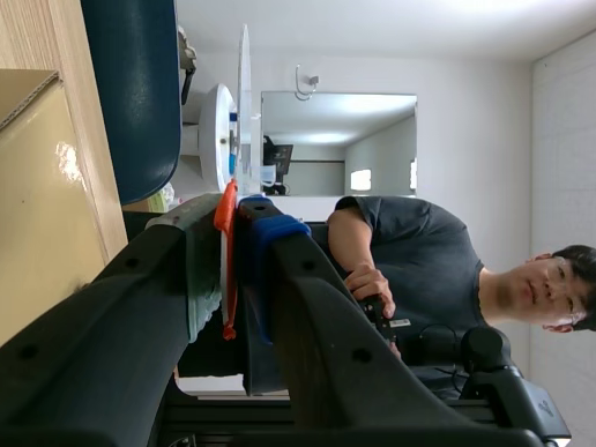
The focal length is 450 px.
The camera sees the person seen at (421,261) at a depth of 110 cm.
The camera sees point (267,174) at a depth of 284 cm.
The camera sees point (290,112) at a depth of 292 cm.
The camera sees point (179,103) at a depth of 60 cm.
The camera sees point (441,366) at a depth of 104 cm.
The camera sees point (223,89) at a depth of 237 cm.
